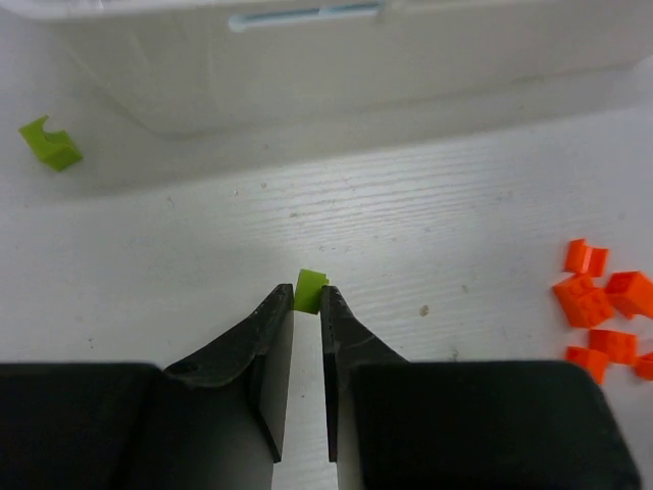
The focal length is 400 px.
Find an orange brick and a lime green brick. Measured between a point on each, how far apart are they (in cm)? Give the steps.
Orange brick: pixel (617, 344), depth ≈ 19.7 cm
Lime green brick: pixel (311, 281), depth ≈ 15.1 cm
Difference in the image plane ≈ 15.5 cm
Depth difference = 19.7 - 15.1 = 4.6 cm
Distance = sqrt(difference in the image plane^2 + depth difference^2) = sqrt(15.5^2 + 4.6^2) = 16.2 cm
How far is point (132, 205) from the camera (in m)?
0.180
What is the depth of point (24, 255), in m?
0.170
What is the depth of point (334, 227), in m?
0.194
